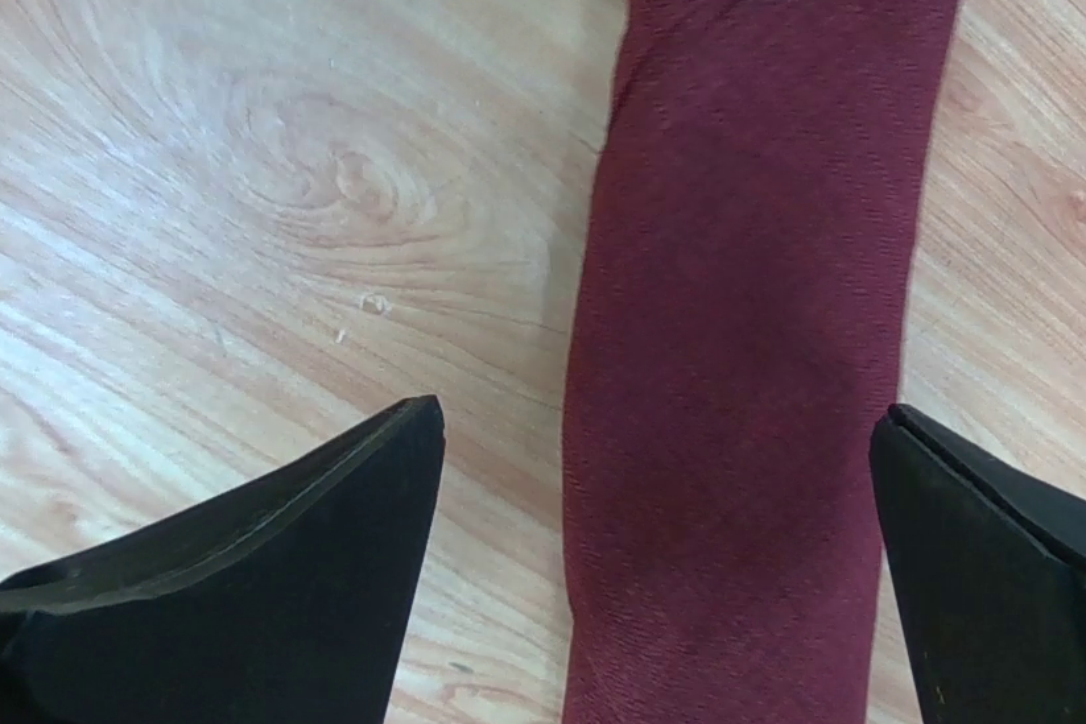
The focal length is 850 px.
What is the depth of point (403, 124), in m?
0.18
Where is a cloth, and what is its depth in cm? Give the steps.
Pixel: (734, 371)
Edge pixels: (576, 305), (899, 347)
Span in the image = sqrt((899 - 576)^2 + (347 - 305)^2) = 326 px
Actual span: about 6.4 cm
Distance from the camera = focal length * actual span / span in the image = 850 * 6.4 / 326 = 16.7 cm
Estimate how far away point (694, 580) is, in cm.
16.6
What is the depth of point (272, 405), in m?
0.18
